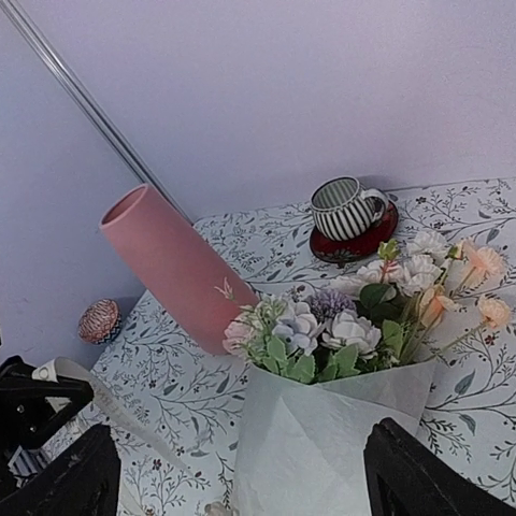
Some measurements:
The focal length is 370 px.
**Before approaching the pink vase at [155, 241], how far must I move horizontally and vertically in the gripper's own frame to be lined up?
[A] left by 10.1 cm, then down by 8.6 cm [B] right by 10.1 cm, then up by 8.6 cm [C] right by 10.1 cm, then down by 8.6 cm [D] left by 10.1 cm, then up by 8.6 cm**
[A]

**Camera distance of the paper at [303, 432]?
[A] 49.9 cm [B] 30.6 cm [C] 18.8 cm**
[B]

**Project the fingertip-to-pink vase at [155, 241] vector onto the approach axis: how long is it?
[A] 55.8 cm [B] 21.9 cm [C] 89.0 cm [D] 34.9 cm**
[D]

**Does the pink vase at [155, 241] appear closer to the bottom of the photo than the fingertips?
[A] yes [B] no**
[B]

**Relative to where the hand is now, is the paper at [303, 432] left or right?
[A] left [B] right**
[B]

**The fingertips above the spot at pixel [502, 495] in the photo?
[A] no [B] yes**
[B]

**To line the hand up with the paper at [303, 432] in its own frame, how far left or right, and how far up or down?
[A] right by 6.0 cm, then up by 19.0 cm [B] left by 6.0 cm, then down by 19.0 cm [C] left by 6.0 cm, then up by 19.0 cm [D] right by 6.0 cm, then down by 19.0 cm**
[D]

